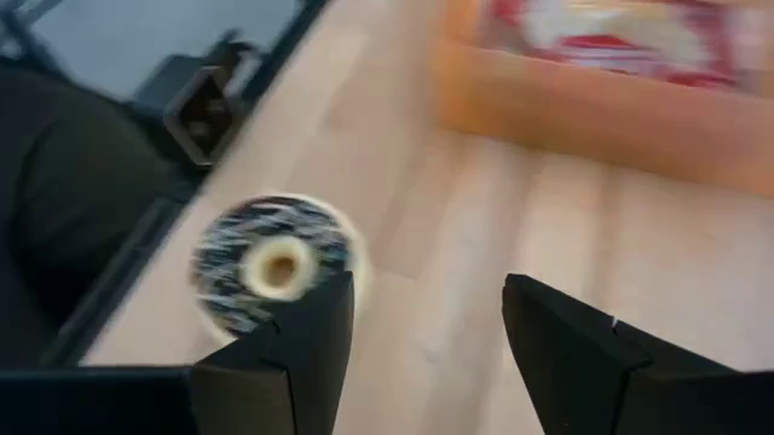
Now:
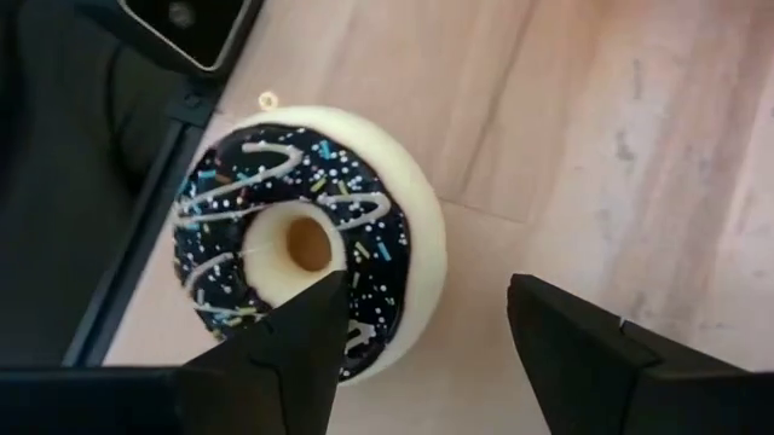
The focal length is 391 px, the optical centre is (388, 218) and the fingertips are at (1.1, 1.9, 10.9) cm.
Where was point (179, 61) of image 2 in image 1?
[181, 156]
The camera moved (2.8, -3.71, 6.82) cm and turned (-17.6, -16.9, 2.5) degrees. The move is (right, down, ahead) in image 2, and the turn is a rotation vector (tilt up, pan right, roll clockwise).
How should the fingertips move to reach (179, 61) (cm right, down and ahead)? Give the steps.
Match in image 1: (181, 156)
Lens distortion: small
Without the rotation = (181, 156) rotated by (17.6, 16.9, -2.5) degrees = (296, 43)
Disparity in x = 296 - 179 = 117 px
Pixels from centre = 296 - 388 = -92 px
Depth = (focal length × move right - pixels from centre × move ahead) / disparity = (391 × 2.8 - (-92) × 6.82) / 117 = (1094.8 - (-627.44)) / 117 = 1722.24 / 117 = 14.7 cm
Right of the camera = (x - centre x) × depth / focal length = (179 - 388) × 14.7 / 391 = -7.9 cm
Down from the camera = (y - centre y) × depth / focal length = (61 - 218) × 14.7 / 391 = -5.9 cm
From the fingertips = (right, down, depth) - fingertips = (-7.9, -5.9, 14.7) - (1.1, 1.9, 10.9) = (-9.0, -7.8, 3.8) cm
Between the fingers? no
